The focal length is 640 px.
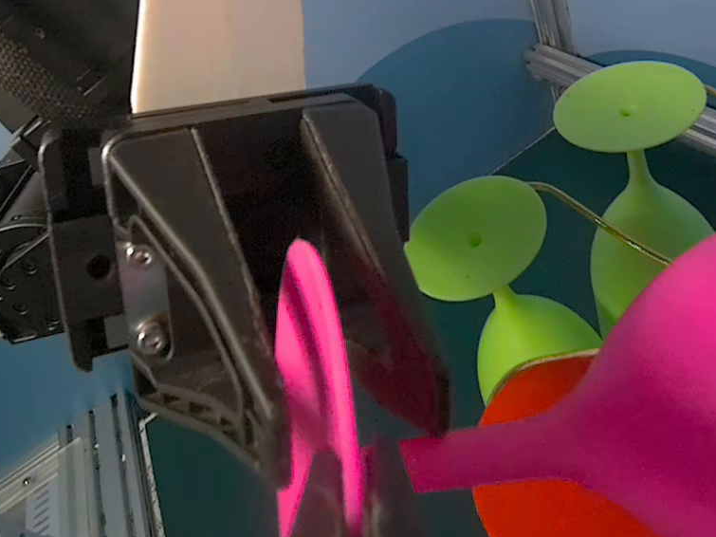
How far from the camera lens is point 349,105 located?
169 mm

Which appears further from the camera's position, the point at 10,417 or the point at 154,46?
the point at 10,417

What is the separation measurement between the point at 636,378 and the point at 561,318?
262mm

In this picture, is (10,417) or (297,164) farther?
(10,417)

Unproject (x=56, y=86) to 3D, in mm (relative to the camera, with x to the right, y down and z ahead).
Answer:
(-104, -59, 211)

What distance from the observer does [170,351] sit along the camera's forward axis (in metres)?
0.167

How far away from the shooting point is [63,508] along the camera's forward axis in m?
0.783

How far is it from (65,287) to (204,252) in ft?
0.344

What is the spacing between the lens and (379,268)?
0.159m

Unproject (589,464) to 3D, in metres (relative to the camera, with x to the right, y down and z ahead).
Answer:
(0.041, 0.031, 0.126)

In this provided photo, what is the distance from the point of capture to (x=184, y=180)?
14.9 cm

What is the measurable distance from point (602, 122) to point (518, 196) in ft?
0.203

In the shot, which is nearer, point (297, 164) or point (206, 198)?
point (206, 198)

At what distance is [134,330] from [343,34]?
65.8 cm

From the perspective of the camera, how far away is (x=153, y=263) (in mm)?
161

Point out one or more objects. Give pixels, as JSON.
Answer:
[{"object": "red glass", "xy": [569, 535]}]

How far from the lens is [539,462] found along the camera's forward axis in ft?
0.410

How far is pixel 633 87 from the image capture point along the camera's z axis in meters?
0.348
